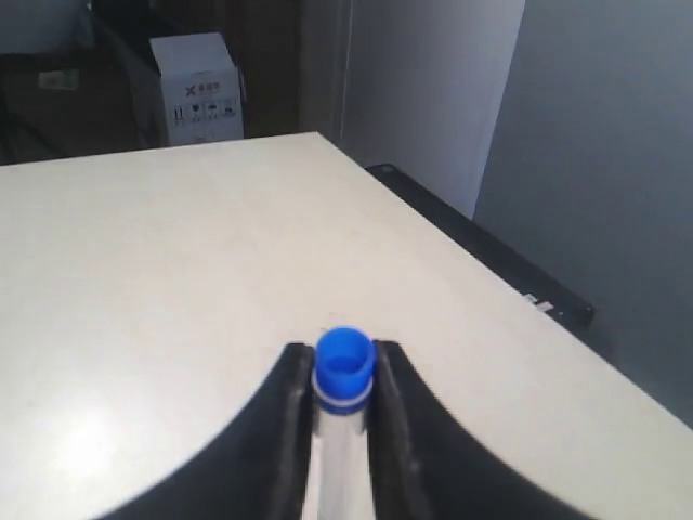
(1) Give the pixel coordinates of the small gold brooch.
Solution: small gold brooch not visible
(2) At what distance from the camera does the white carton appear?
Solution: roughly 1348 mm
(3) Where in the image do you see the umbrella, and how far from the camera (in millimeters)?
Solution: not in this picture
